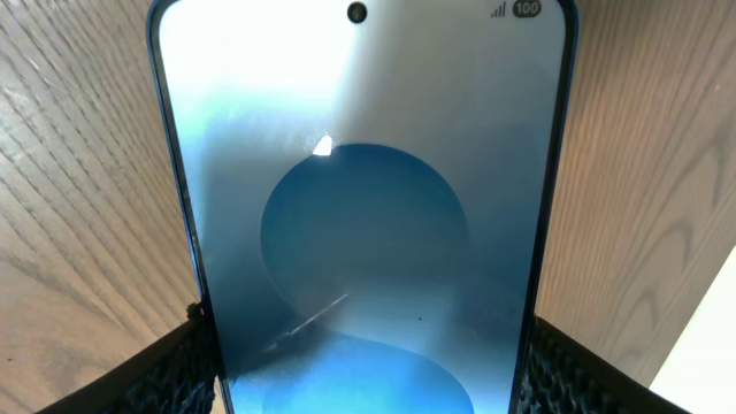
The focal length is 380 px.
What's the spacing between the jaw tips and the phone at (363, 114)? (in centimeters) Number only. 5.7
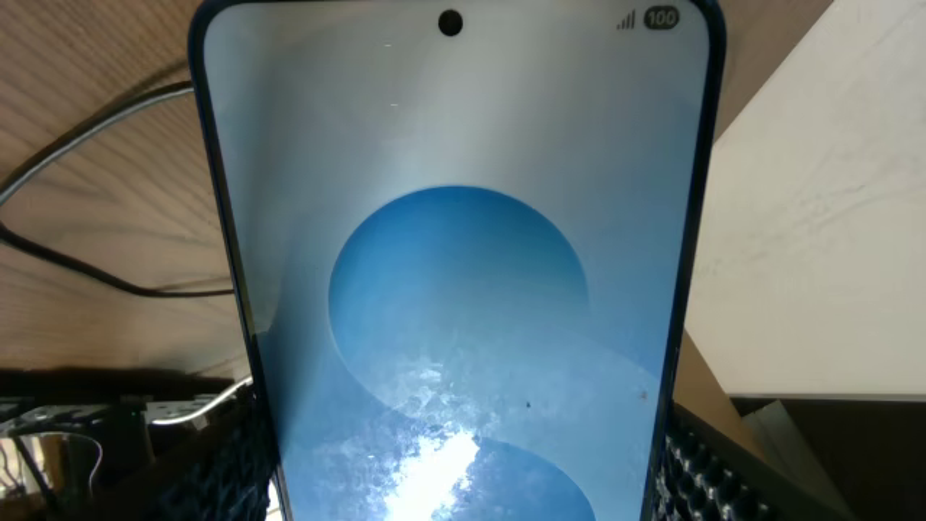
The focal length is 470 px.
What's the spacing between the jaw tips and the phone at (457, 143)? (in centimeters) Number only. 5.7
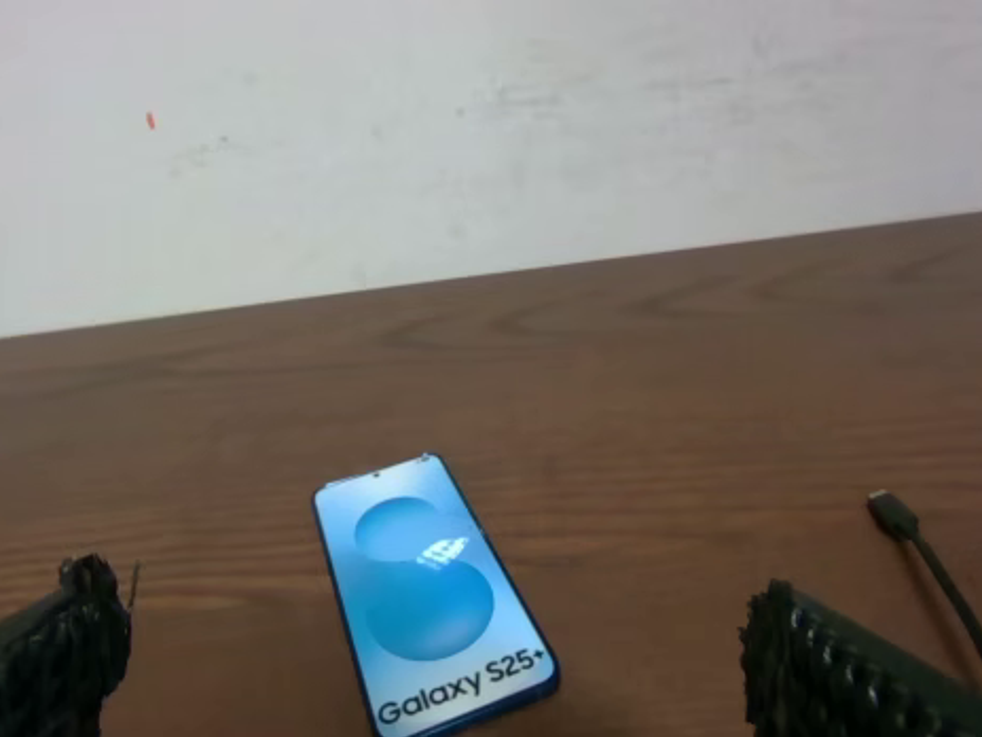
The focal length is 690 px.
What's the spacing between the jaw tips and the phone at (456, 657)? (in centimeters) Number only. 19.2
